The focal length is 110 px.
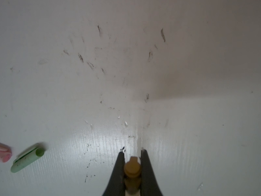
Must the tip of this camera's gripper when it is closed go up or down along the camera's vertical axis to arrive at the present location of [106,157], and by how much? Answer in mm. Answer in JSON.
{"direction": "down", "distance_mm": 33}

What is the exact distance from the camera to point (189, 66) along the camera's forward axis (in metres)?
0.124

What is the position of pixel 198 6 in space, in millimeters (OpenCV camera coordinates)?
(71, -89, 111)

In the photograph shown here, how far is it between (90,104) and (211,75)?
0.150 metres

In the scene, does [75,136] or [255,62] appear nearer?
[255,62]

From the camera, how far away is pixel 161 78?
0.426ft

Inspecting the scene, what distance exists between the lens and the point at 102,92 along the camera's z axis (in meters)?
0.140

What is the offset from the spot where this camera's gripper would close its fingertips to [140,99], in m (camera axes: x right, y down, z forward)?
(0.013, -0.046, 0.042)

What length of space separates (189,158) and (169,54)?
0.131 meters

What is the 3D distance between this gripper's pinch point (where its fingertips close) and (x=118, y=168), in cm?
2.5

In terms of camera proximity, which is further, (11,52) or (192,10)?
(11,52)

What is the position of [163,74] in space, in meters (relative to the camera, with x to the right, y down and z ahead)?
(0.040, -0.026, 0.129)

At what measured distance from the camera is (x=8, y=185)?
19.2cm

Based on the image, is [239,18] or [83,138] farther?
[83,138]

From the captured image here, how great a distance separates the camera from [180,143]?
14.6 cm

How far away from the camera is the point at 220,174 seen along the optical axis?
15.1cm

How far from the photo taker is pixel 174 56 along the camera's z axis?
0.404 feet

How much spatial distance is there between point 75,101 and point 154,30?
0.128m

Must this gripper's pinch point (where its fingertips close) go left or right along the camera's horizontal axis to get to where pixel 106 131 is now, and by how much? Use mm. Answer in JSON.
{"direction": "left", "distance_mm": 32}

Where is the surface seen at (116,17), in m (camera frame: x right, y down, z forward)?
(-0.016, -0.084, 0.120)

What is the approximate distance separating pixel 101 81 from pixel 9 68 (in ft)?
0.405

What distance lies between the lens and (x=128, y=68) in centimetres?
13.1

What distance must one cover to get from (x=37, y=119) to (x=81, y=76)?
0.090 metres

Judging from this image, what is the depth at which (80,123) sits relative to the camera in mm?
153

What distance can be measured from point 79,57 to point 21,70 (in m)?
0.082
